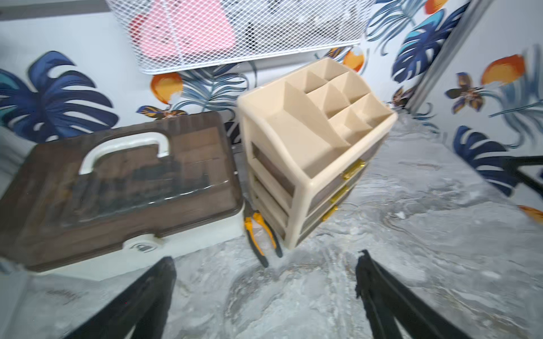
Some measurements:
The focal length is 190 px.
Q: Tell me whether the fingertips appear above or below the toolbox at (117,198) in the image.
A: below
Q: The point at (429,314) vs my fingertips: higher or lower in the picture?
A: lower
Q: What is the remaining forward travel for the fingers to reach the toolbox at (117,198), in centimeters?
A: 15.4 centimeters
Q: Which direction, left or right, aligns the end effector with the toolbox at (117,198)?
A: left
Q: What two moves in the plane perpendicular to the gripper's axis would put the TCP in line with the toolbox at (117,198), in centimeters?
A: left by 21.1 centimeters and down by 7.6 centimeters
